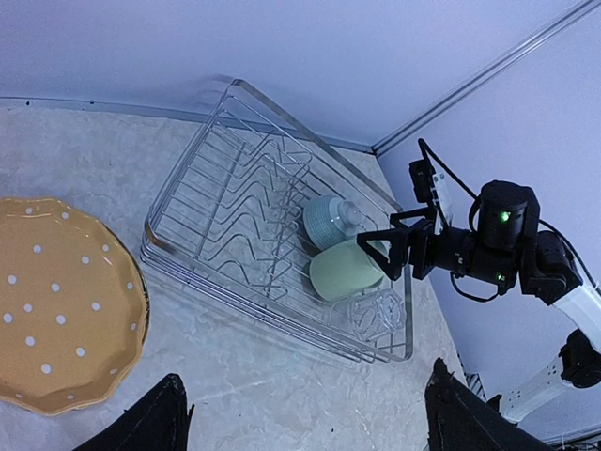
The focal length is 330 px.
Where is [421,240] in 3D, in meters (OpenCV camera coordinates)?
(0.146, 0.017, 0.388)

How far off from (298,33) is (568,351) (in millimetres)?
686

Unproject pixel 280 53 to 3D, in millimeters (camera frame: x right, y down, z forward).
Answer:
(-34, -282, 490)

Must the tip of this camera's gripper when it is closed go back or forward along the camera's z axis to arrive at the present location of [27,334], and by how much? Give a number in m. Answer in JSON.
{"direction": "forward", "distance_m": 0.098}

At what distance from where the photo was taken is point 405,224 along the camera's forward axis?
17.44 inches

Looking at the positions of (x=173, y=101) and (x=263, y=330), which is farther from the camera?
(x=173, y=101)

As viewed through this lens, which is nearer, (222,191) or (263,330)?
(263,330)

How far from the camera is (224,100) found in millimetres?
466

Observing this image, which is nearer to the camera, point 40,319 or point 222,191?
point 40,319

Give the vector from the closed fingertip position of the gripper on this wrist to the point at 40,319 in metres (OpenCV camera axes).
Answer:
(-0.216, 0.027, 0.113)

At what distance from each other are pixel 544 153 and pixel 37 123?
1.01 m

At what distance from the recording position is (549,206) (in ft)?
2.16

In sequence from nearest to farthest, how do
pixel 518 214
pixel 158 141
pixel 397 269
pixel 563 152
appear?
pixel 518 214 < pixel 397 269 < pixel 158 141 < pixel 563 152

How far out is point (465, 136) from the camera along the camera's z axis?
81.0 cm

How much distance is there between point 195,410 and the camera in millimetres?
323

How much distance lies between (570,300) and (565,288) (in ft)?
0.09

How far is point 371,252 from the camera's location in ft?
1.44

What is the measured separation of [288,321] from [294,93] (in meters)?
0.43

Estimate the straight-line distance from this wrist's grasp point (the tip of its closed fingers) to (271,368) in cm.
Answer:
35.1

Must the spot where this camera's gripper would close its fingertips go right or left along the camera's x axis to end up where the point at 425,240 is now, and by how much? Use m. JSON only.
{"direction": "right", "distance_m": 0.150}

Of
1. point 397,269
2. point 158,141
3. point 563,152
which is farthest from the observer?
point 563,152

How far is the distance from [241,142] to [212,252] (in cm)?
22.9

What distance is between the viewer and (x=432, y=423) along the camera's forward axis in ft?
0.28

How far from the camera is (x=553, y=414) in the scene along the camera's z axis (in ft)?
2.03

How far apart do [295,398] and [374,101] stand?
646mm

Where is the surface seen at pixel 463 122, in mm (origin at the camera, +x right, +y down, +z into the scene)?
(445, -284, 809)

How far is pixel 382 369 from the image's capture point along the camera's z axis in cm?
55.3
